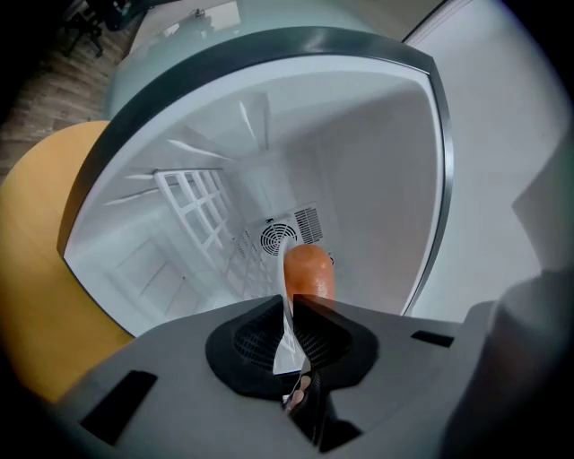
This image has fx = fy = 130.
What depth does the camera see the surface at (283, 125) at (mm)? 96
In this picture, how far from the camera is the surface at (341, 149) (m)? 0.166
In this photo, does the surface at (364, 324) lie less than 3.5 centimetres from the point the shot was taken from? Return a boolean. false
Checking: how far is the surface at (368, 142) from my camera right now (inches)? 4.5
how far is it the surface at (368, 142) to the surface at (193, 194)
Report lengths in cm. 18.3
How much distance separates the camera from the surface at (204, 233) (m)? 0.263
